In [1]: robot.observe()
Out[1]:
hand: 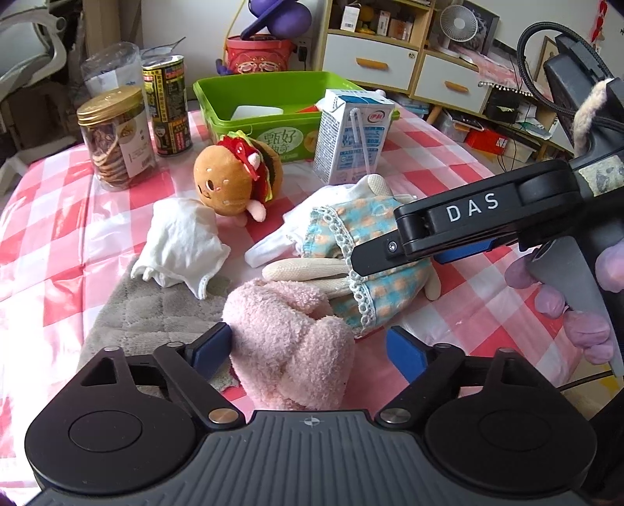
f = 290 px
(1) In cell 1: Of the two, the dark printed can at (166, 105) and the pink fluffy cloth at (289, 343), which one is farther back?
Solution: The dark printed can.
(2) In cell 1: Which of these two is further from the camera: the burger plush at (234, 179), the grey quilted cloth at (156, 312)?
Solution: The burger plush.
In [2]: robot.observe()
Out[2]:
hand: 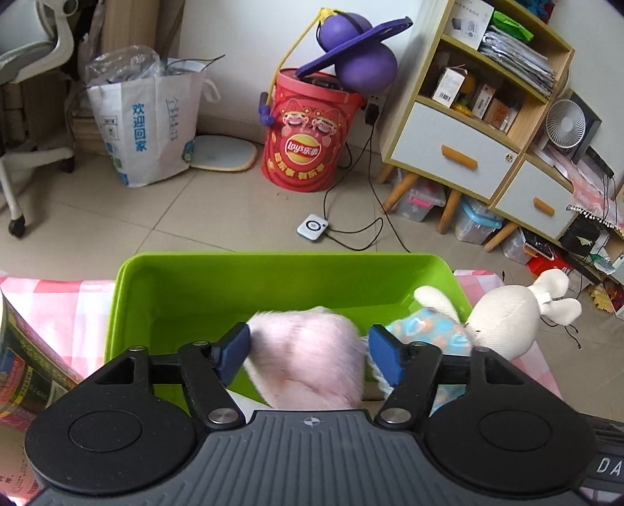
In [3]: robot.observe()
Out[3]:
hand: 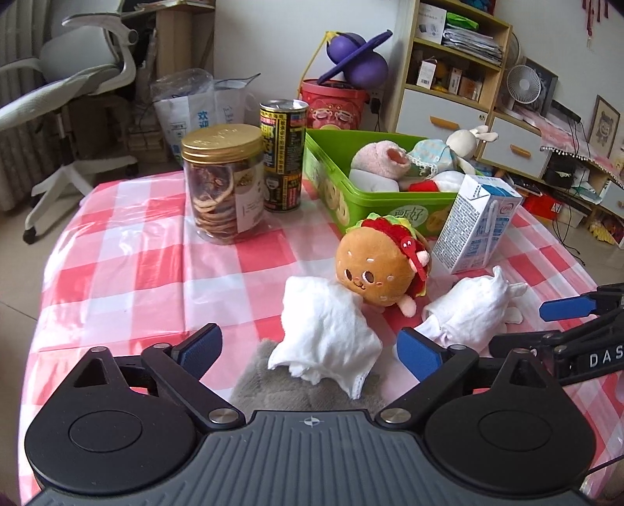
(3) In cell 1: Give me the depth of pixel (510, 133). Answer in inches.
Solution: 44.2 inches.
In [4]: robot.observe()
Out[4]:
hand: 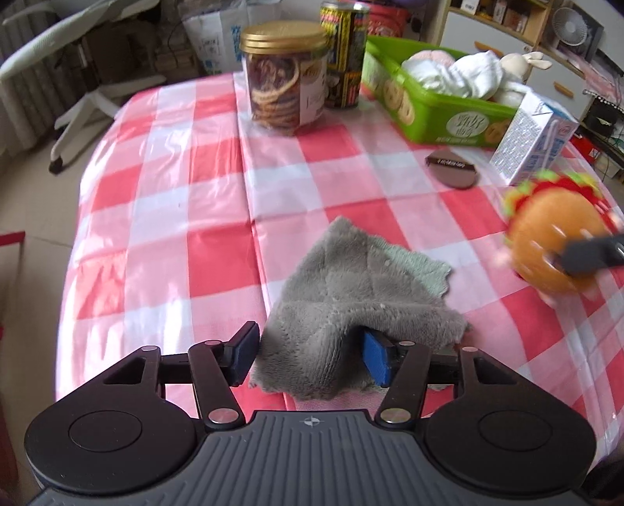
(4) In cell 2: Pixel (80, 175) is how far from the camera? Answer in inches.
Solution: 28.2 inches.
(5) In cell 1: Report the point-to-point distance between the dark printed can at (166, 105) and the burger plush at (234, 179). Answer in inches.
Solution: 7.1 inches.
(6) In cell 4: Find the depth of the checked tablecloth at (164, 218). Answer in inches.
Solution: 8.6 inches.
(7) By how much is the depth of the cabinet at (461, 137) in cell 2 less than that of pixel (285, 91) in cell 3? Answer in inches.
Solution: 19.0 inches.
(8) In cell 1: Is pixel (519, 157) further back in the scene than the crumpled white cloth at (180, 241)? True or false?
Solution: True.
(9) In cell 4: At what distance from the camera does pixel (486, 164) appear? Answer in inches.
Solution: 10.6 inches.
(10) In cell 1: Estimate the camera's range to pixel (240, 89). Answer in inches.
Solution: 16.1 inches.
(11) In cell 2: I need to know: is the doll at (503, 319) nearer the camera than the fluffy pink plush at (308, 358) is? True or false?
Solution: False.
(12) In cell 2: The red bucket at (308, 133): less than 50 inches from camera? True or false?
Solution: True.
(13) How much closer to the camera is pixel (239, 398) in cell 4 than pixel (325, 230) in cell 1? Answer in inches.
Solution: 1.9 inches.
